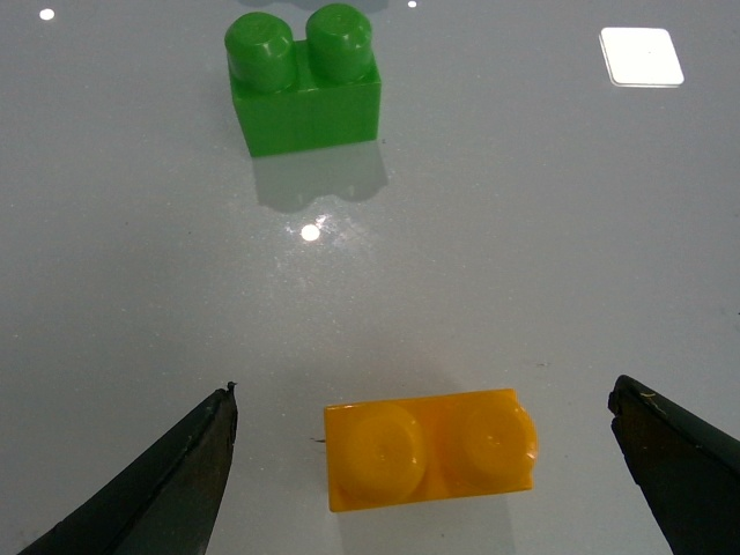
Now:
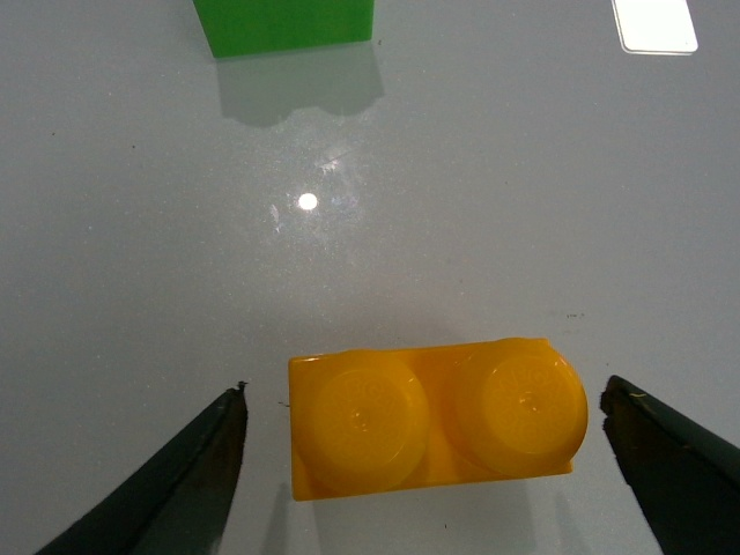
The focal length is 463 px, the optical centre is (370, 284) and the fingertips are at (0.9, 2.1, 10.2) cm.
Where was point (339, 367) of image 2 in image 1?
[363, 414]
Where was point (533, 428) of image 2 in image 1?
[498, 457]
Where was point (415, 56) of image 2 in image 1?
[413, 150]
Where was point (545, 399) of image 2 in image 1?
[505, 436]
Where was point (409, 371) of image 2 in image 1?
[412, 416]
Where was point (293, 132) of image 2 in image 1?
[313, 216]
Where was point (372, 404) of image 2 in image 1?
[387, 441]
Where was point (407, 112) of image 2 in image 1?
[406, 198]
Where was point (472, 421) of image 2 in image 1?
[456, 452]
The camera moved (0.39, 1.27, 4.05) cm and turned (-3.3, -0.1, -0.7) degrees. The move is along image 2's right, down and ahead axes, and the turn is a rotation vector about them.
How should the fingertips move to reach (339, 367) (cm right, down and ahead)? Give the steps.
Same point in image 1: (363, 414)
Lens distortion: small
Corrected for the turn = (363, 414) rotated by (3.3, 0.1, 0.7) degrees = (362, 386)
Parallax in x = 362 − 339 = 23 px
Pixels from centre = 362 − 370 = -8 px
Depth = (focal length × move right − pixels from centre × move ahead) ÷ parallax = (463 × 0.39 − (-8) × 4.05) ÷ 23 = (180.57 − (-32.4)) ÷ 23 = 212.97 ÷ 23 = 9.3 cm
Right of the camera = (x − centre x) × depth ÷ focal length = (339 − 370) × 9.3 ÷ 463 = -0.6 cm
Down from the camera = (y − centre y) × depth ÷ focal length = (367 − 284) × 9.3 ÷ 463 = 1.7 cm
Offset = (right, down, depth) − fingertips = (-0.6, 1.7, 9.3) − (0.9, 2.1, 10.2) = (-1.5, -0.4, -0.9) cm
Is that point where the fingertips would close? yes
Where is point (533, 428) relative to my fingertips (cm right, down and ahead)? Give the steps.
Same point in image 1: (498, 457)
Lens distortion: small
Corrected for the turn = (498, 457) rotated by (3.3, 0.1, 0.7) degrees = (494, 429)
Parallax in x = 494 − 533 = -39 px
Pixels from centre = 494 − 370 = 124 px
Depth = (focal length × move right − pixels from centre × move ahead) ÷ parallax = (463 × 0.39 − 124 × 4.05) ÷ (-39) = (180.57 − 502.2) ÷ (-39) = -321.63 ÷ (-39) = 8.2 cm
Right of the camera = (x − centre x) × depth ÷ focal length = (533 − 370) × 8.2 ÷ 463 = 2.9 cm
Down from the camera = (y − centre y) × depth ÷ focal length = (428 − 284) × 8.2 ÷ 463 = 2.6 cm
Offset = (right, down, depth) − fingertips = (2.9, 2.6, 8.2) − (0.9, 2.1, 10.2) = (2.0, 0.5, -2.0) cm
Is that point where the fingertips would close? maybe
